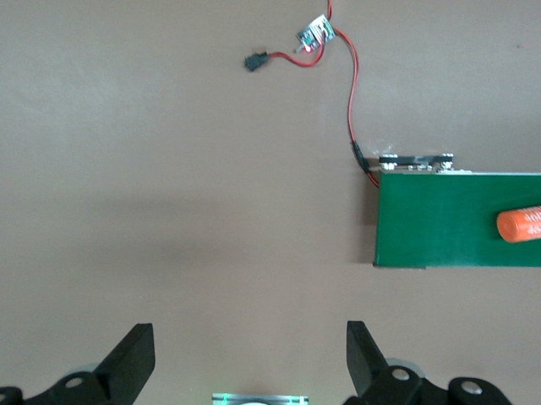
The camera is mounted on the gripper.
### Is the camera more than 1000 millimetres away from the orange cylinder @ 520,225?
no

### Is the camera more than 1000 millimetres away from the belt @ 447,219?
no

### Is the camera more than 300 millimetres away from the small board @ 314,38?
yes

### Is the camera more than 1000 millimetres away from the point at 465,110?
no

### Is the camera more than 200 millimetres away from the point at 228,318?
yes

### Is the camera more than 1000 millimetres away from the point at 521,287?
no

